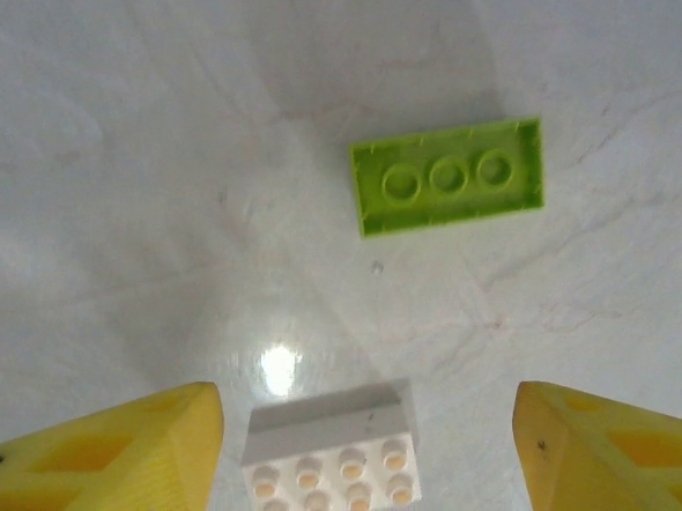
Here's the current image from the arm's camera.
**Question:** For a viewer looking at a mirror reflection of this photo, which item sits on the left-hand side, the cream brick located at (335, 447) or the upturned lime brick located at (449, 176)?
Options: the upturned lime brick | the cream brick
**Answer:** the upturned lime brick

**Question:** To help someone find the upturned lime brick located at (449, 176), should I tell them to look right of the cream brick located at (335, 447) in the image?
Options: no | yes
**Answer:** yes

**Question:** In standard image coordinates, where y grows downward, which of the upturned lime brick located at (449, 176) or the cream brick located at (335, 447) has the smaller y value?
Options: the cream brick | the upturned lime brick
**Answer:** the upturned lime brick

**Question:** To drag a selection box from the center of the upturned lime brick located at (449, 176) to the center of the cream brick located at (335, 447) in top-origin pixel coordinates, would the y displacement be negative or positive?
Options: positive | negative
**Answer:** positive

